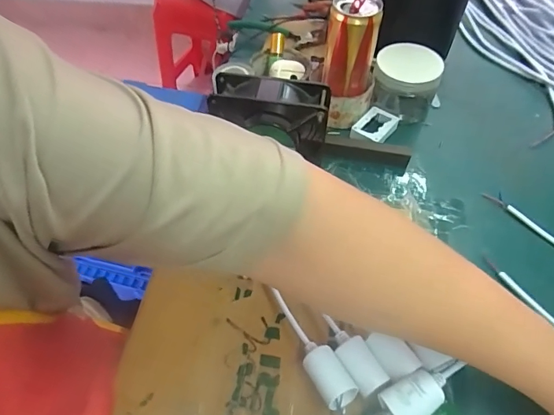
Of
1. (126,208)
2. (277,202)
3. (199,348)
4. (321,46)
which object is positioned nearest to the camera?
(126,208)

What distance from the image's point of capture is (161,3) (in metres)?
1.268

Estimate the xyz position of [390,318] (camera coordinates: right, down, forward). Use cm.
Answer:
(7.9, 7.8, 28.9)

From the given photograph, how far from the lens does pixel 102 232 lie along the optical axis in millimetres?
233

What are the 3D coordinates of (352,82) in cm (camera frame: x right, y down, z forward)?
(9.3, -15.3, 50.8)

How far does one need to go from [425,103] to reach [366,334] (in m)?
0.339

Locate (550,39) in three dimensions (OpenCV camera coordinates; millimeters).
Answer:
(401, -246, 605)

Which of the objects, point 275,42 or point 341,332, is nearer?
point 341,332

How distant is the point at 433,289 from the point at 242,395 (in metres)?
0.184

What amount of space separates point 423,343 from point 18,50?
313mm

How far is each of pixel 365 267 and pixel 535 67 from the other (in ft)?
1.696

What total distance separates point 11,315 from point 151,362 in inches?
5.52

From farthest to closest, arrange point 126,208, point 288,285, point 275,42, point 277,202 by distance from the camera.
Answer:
point 275,42, point 288,285, point 277,202, point 126,208

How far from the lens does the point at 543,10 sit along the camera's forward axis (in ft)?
2.069

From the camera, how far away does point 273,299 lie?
399 millimetres

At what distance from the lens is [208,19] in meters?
1.239

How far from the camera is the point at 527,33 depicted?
2.065 feet

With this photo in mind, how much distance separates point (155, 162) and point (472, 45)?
611 millimetres

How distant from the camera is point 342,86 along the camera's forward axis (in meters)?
0.518

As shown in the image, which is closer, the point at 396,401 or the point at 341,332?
the point at 396,401

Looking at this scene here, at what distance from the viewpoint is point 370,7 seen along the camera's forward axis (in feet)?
1.459

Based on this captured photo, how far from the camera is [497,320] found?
282 mm

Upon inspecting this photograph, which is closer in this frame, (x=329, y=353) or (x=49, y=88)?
(x=49, y=88)
